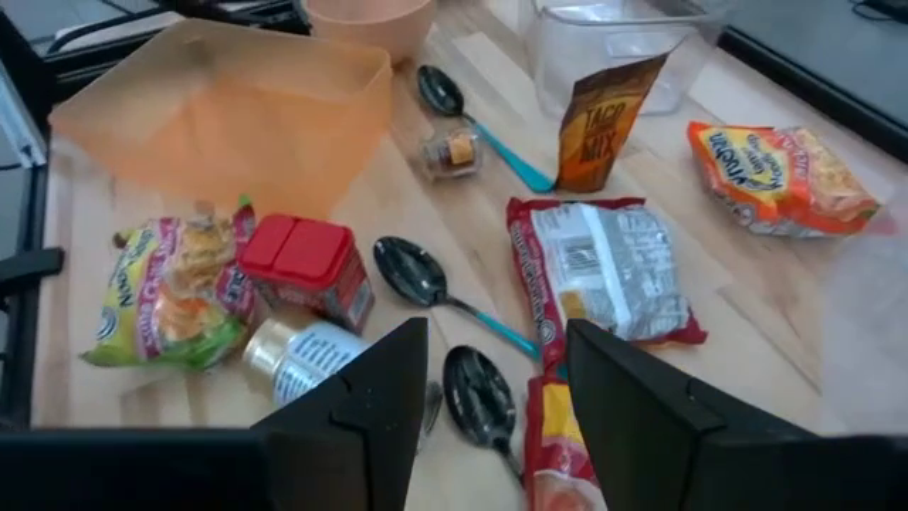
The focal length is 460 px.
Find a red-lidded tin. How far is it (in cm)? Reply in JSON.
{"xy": [301, 261], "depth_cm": 27.8}
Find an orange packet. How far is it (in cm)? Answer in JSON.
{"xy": [610, 92], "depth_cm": 33.0}
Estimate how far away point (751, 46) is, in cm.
51.4
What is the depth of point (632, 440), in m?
0.074
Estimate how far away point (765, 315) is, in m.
0.335
